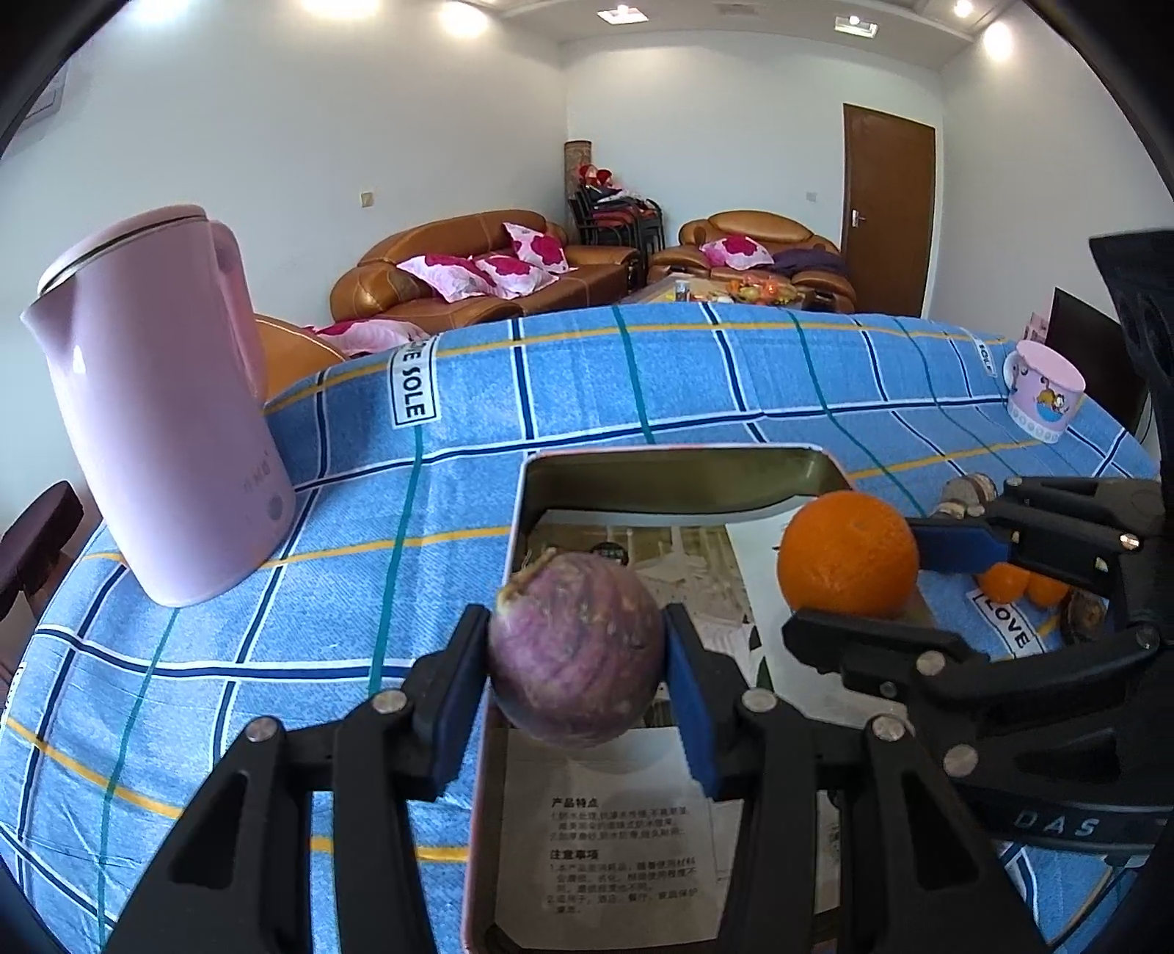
<question>If a cursor moved straight across the picture from left to right, would it pass the wooden door located at (888, 213) before the purple-brown fruit located at (576, 650)?
A. yes B. no</question>
<answer>B. no</answer>
<question>A vertical partition drawn in the image halfway between the purple-brown fruit located at (576, 650) and the wooden door located at (888, 213) splits the picture in two. Which part holds the wooden door located at (888, 213): right or left?
A. right B. left</question>
<answer>A. right</answer>
